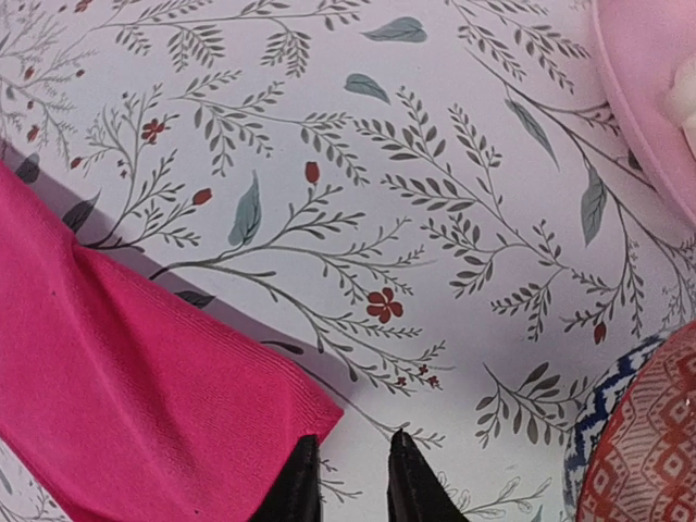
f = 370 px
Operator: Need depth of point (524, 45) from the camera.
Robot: The depth is 6.3 in.
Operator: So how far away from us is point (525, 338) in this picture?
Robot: 5.8 in.
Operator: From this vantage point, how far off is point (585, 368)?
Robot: About 5.8 in from the camera.
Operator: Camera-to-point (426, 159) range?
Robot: Approximately 6.1 in.
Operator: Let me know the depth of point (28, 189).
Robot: 5.8 in from the camera.
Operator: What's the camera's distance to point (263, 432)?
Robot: That's 5.6 in.
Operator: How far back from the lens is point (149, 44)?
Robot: 6.4 in from the camera.
